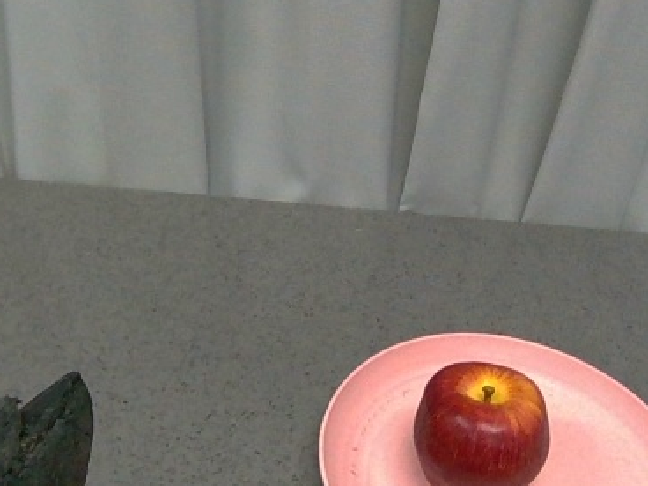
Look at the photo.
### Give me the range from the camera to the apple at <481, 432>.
Roughly 374 millimeters

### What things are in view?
A red apple on a pink plate, a grey speckled surface, a pale curtain and a dark gripper tip are in view.

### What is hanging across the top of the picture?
A pale grey curtain

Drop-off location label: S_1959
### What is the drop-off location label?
The drop-off location label is S_1959.

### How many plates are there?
There is one plate.

